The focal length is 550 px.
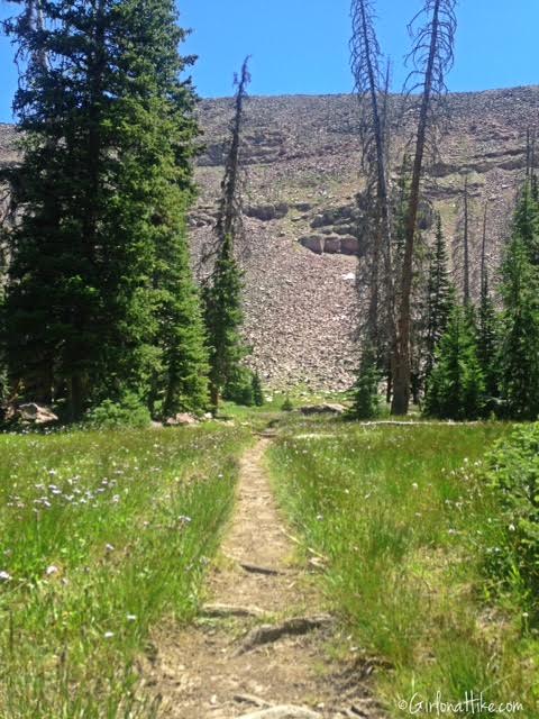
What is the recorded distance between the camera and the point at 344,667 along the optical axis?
3.09 m

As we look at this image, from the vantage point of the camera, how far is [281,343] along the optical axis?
64.1 metres

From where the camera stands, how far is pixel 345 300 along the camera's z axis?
7338 cm

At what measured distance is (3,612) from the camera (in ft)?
10.7

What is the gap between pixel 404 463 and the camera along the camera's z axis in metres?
8.28

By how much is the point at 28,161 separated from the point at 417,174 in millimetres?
13431

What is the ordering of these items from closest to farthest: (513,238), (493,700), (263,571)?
(493,700)
(263,571)
(513,238)

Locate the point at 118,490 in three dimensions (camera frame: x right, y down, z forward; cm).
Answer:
(-172, 149, 633)

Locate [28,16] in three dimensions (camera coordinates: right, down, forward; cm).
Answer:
(-974, -1387, 2242)

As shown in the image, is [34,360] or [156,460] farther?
[34,360]

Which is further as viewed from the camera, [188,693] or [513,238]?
[513,238]

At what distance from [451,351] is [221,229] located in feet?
51.9

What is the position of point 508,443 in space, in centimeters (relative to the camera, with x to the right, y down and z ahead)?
(218, 76, 507)

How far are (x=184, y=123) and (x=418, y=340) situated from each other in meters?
15.5

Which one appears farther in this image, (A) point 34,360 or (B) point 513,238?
(B) point 513,238

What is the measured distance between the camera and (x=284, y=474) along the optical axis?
908 centimetres

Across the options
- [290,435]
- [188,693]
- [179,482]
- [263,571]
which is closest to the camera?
[188,693]

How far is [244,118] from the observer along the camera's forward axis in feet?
105

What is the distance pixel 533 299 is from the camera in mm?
26328

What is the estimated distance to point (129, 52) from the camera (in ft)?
59.1

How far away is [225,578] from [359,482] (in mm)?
3113

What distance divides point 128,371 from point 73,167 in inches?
264

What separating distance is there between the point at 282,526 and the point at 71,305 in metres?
12.7
